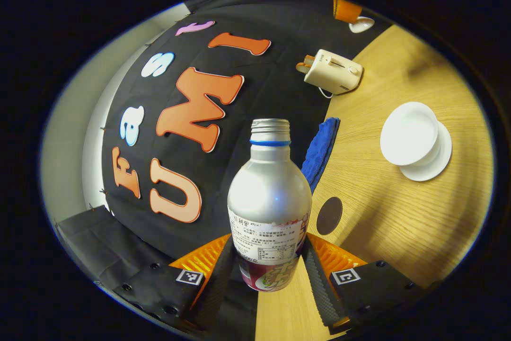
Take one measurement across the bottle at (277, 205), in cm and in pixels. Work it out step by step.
True size ≈ 5.6 cm
Opposite edges: (227, 205), (311, 205)
Apparent size = 311 - 227 = 84 px
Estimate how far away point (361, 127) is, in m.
0.28
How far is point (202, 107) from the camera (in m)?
0.49
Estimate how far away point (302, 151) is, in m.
0.56
